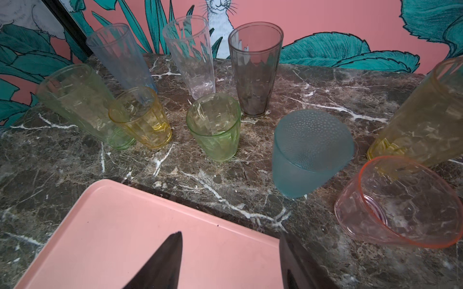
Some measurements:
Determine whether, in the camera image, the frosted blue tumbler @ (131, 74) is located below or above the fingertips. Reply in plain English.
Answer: The frosted blue tumbler @ (131, 74) appears above the fingertips in the camera image.
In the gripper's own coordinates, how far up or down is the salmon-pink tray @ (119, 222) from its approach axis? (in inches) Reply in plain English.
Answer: The up/down offset of the salmon-pink tray @ (119, 222) from the tool axis, in the tool frame, is 5.2 inches down.
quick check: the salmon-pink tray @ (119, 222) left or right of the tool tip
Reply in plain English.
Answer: Relative to the gripper, the salmon-pink tray @ (119, 222) is on the left.
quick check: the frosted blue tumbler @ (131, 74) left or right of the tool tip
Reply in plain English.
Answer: Relative to the gripper, the frosted blue tumbler @ (131, 74) is on the left.
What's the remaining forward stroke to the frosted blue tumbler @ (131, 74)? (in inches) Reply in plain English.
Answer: The forward offset of the frosted blue tumbler @ (131, 74) from the gripper's fingertips along the gripper's pointing direction is 12.7 inches.
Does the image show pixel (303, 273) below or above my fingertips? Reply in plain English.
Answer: Pixel (303, 273) appears below the fingertips in the image.
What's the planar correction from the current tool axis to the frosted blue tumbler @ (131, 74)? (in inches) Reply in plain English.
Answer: The in-plane displacement from the gripper axis to the frosted blue tumbler @ (131, 74) amounts to 8.2 inches to the left and 2.5 inches up.
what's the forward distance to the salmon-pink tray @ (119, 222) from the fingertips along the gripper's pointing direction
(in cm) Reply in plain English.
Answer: The forward distance from the fingertips along the tool axis to the salmon-pink tray @ (119, 222) is 12.9 centimeters.
